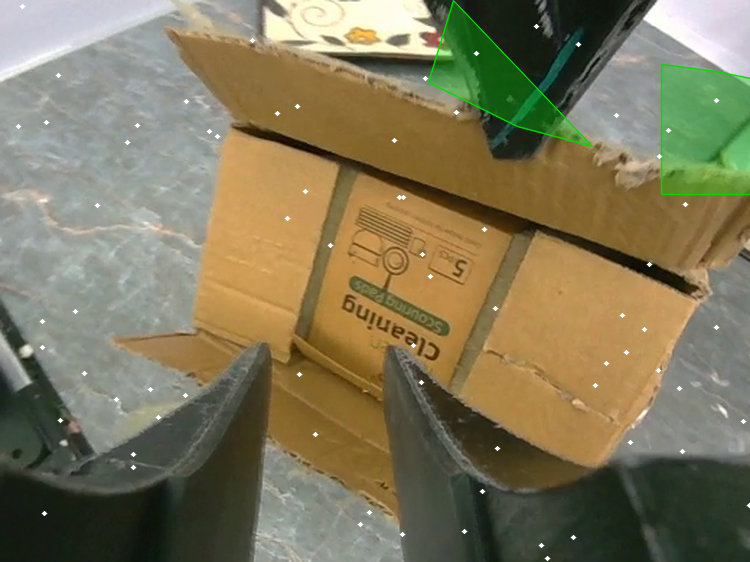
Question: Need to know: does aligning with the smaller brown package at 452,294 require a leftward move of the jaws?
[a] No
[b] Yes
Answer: a

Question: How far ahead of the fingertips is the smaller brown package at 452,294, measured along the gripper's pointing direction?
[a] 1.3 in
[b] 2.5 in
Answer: b

